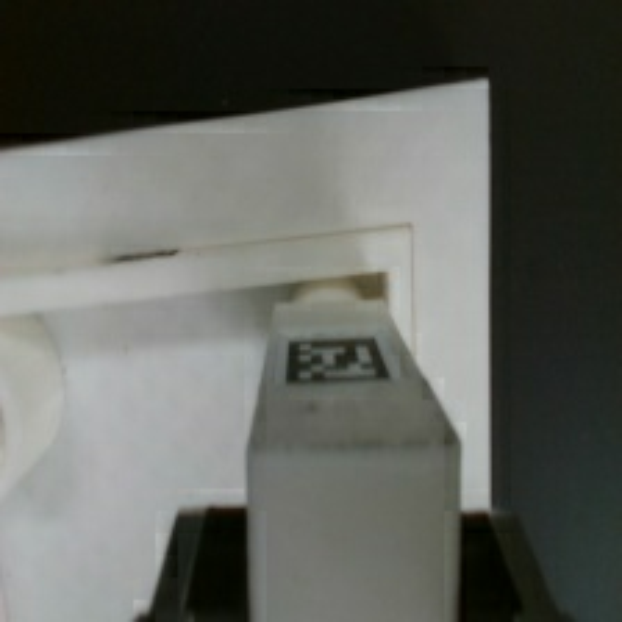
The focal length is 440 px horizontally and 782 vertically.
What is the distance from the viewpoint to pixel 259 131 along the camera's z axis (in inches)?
4.76

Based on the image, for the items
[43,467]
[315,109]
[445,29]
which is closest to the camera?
[315,109]

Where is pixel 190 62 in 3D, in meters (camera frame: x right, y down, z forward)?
(-0.042, -0.046, 0.148)

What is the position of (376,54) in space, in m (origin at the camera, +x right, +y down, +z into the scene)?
(0.020, -0.046, 0.142)

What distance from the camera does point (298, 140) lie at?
0.12 metres

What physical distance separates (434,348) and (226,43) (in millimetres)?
88

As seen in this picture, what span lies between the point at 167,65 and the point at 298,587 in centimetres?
12.0

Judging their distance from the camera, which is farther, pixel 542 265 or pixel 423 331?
pixel 542 265

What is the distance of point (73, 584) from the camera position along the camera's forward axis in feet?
0.57

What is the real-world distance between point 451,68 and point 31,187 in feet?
0.42

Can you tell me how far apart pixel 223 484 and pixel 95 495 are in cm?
5.0

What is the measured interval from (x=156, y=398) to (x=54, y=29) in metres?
0.08

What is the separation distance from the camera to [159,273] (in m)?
0.13

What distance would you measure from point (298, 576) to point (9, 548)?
0.17 metres

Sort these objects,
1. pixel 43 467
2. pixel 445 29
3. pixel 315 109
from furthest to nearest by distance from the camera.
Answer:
1. pixel 43 467
2. pixel 445 29
3. pixel 315 109

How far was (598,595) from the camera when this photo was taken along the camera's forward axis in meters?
0.16

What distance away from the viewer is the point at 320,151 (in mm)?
120

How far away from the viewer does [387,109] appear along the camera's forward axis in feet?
0.39

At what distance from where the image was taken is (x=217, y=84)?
5.84 inches

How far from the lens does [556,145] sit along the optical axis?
0.14 metres

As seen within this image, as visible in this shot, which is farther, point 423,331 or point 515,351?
point 515,351

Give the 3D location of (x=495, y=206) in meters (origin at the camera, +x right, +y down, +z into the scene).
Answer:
(0.059, -0.018, 0.144)
